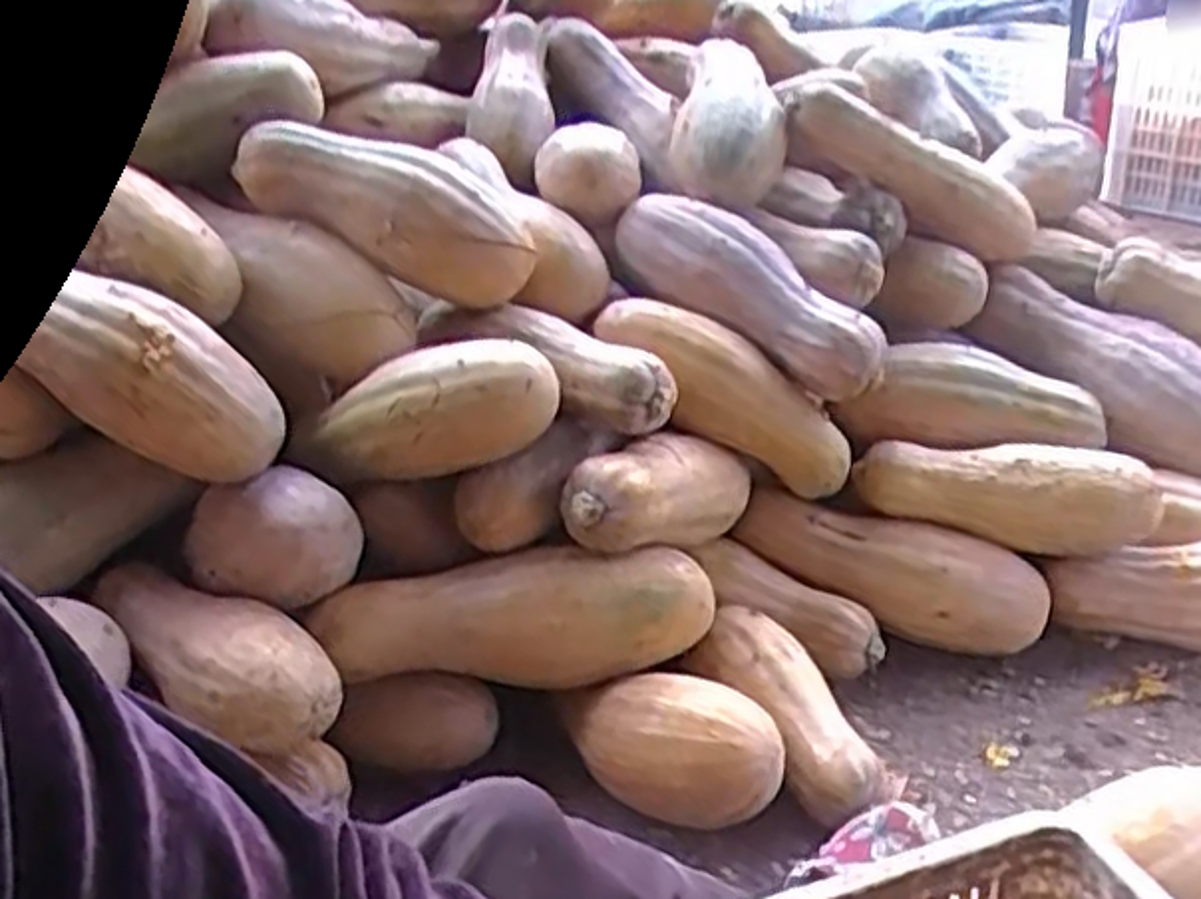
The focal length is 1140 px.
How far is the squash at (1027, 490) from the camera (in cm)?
130.1
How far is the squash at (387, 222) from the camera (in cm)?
116.4
